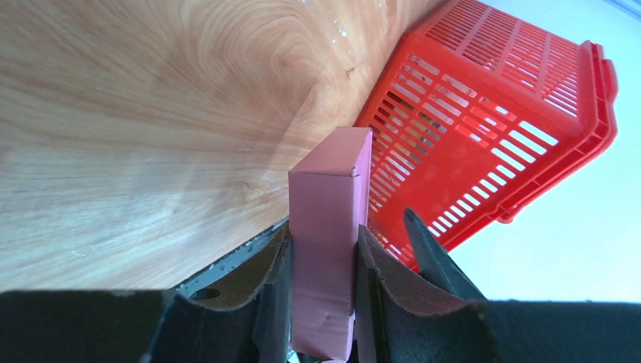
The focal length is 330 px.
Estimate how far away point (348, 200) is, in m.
0.113
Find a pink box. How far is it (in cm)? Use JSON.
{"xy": [330, 174], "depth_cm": 11.1}
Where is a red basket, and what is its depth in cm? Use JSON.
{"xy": [488, 113], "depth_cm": 37.1}
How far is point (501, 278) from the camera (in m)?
0.797
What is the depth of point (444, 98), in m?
0.391
